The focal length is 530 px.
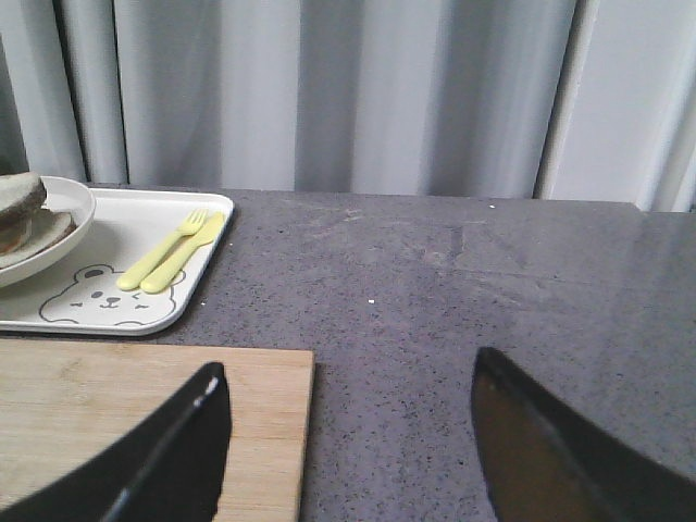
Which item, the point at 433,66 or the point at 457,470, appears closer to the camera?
the point at 457,470

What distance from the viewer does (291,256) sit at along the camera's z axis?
566mm

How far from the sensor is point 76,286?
49.9 centimetres

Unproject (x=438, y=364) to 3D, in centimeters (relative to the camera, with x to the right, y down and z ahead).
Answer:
(7.5, 9.2, 42.6)

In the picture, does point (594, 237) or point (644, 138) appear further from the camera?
point (644, 138)

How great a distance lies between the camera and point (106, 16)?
0.62m

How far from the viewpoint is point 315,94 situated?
66.7 centimetres

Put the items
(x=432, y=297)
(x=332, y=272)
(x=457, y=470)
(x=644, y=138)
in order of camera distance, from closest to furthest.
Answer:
(x=457, y=470)
(x=432, y=297)
(x=332, y=272)
(x=644, y=138)

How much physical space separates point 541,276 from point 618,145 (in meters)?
0.25

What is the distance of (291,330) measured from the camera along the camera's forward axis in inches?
18.06

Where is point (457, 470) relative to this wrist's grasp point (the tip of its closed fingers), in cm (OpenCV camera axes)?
(6.8, 10.8, 22.5)

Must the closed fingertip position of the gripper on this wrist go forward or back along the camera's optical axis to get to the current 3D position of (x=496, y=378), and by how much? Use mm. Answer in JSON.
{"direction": "back", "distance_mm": 19}

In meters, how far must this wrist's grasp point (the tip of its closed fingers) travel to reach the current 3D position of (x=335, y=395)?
0.29

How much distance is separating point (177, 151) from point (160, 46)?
13.7 cm

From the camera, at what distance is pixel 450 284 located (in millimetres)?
529

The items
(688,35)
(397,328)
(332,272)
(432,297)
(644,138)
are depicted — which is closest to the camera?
(397,328)

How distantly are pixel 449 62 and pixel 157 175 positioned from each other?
1.340 feet

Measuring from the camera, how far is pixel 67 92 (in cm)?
67.1

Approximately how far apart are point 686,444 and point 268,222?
451 millimetres

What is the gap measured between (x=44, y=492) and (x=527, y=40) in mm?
674

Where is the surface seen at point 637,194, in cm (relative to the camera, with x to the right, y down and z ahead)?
(38.2, -7.1, 70.3)

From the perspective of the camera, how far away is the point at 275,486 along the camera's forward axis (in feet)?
1.01

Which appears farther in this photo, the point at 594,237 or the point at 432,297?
the point at 594,237

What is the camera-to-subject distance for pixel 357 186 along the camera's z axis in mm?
727

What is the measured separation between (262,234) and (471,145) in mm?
298

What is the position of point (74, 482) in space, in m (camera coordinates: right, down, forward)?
(-0.036, 0.031, 0.071)

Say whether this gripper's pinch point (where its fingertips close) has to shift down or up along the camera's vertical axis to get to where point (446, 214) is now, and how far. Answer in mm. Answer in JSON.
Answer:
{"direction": "up", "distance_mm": 74}
